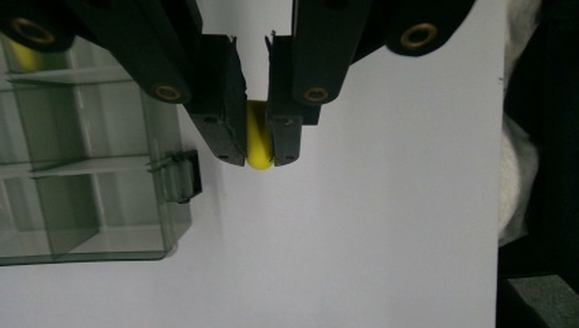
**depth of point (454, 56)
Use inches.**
About 6.7 inches

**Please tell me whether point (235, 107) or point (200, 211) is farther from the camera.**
Point (200, 211)

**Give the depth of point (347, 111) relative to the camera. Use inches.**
About 7.1 inches

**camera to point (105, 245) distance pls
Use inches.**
About 6.7 inches

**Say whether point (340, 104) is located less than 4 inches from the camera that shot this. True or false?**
False

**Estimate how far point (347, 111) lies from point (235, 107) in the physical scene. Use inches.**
About 4.5 inches

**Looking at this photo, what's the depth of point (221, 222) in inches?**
About 7.7 inches

